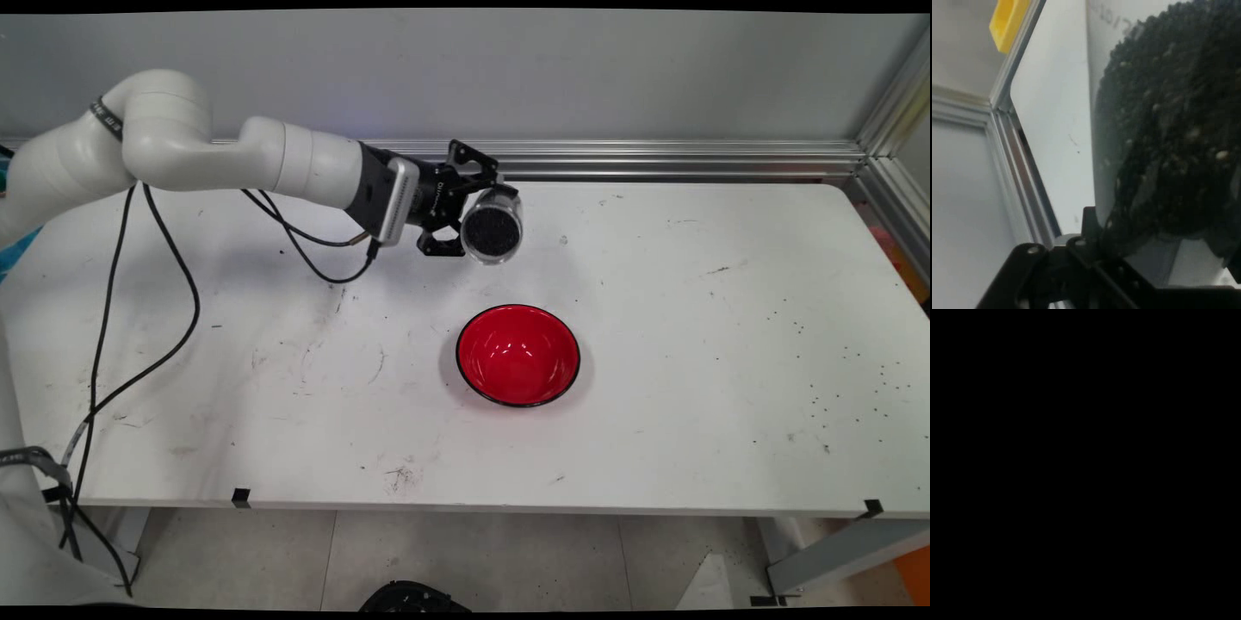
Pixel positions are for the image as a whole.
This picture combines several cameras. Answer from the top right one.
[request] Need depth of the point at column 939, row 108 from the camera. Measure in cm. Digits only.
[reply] 93.5
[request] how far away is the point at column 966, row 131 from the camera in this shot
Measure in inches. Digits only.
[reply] 38.0
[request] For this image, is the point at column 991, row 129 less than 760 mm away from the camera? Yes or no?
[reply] No
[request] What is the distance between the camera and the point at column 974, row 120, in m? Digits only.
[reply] 0.991
